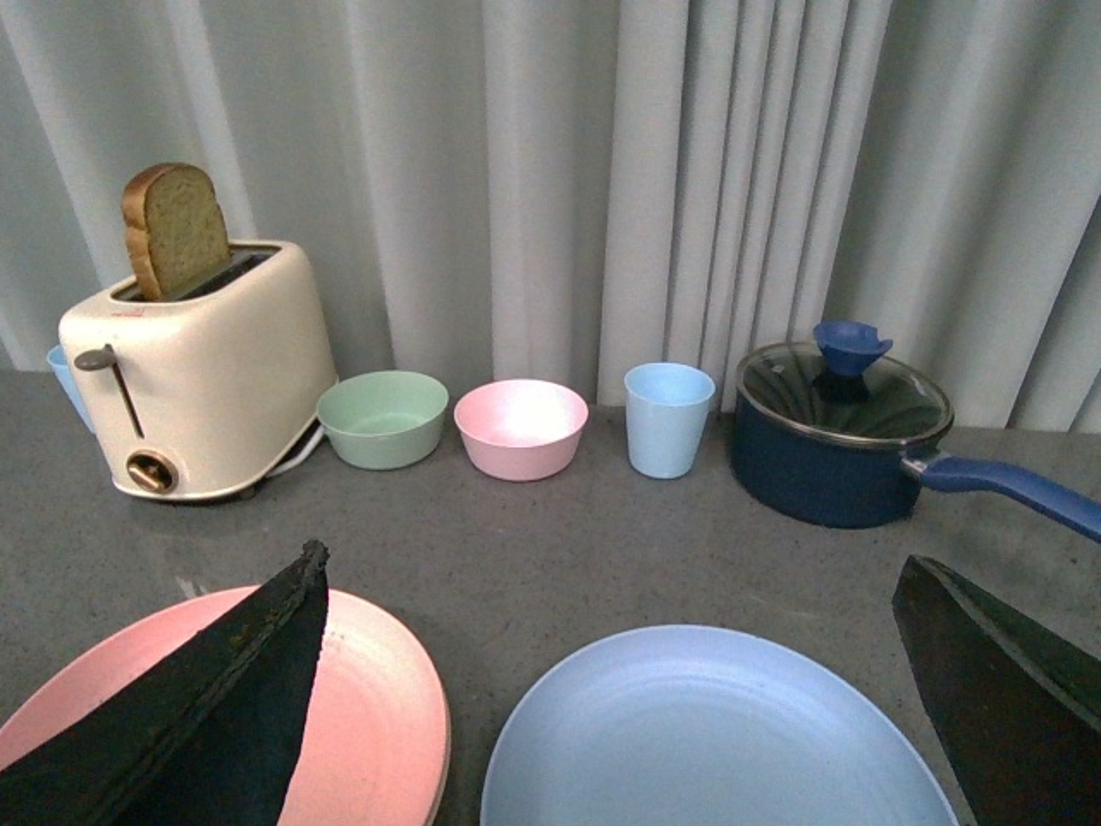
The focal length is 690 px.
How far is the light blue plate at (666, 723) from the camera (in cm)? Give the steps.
Physical size: about 20.9 cm
Edge pixels: (504, 726), (893, 726)
Size in pixels = 893 - 504 = 389 px
Distance = focal length * physical size / size in pixels = 690 * 20.9 / 389 = 37.1 cm
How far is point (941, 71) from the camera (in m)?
0.530
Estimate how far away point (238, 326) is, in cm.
53.2
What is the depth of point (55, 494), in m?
0.575
